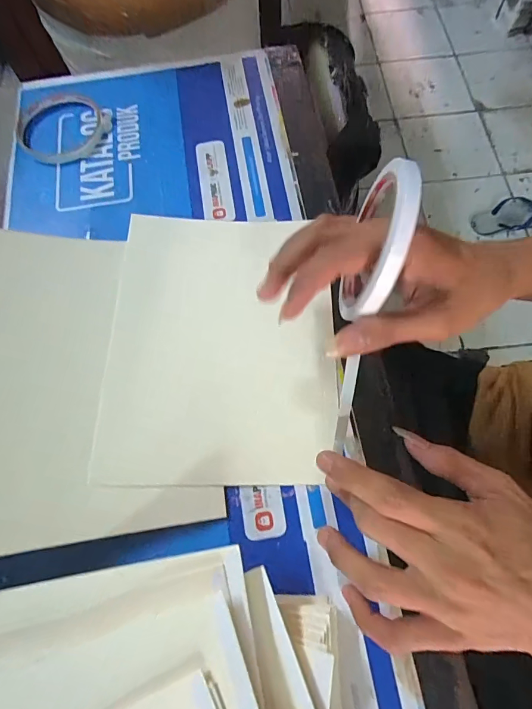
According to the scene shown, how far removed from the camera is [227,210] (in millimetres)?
326

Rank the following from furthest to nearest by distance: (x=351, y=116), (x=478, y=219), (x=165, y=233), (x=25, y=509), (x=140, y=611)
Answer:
1. (x=478, y=219)
2. (x=351, y=116)
3. (x=165, y=233)
4. (x=25, y=509)
5. (x=140, y=611)

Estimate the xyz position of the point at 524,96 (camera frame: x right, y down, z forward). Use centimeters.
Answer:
(98.0, -98.1, 141.2)

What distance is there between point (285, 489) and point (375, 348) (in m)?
0.112

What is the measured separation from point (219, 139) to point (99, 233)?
0.469ft

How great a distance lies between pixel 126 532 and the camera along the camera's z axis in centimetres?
23.2

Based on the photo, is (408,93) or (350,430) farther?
(408,93)

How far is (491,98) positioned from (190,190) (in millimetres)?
1605

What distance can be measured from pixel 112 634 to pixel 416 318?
23.3cm

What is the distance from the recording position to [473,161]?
1299 mm

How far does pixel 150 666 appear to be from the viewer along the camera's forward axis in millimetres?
184

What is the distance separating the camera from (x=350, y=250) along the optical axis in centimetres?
20.9

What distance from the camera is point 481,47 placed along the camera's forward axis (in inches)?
58.68

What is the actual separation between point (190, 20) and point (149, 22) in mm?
44

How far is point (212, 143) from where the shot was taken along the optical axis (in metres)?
0.351

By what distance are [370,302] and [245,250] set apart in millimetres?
137

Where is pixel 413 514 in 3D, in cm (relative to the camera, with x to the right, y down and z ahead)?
(7.6, 8.2, 19.3)

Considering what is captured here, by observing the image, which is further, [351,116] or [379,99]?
[379,99]

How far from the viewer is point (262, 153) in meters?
0.347

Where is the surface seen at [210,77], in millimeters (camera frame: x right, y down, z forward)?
(-57, -286, 383)

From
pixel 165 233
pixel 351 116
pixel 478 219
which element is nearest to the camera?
pixel 165 233

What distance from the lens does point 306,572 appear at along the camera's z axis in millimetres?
237

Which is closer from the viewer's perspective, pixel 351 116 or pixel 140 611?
pixel 140 611
